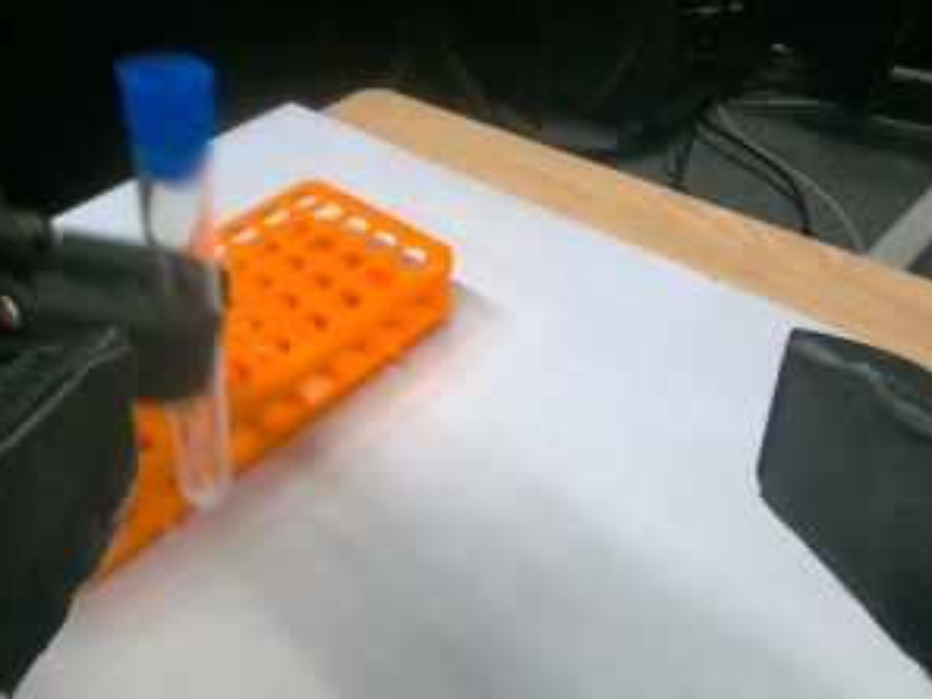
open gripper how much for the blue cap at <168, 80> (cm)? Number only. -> 1.5
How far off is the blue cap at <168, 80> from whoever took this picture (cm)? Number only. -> 11.9
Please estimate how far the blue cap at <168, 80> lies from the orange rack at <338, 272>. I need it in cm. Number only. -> 23.5
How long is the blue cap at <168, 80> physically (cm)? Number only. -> 2.2
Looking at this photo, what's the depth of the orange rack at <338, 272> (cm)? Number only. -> 35.2
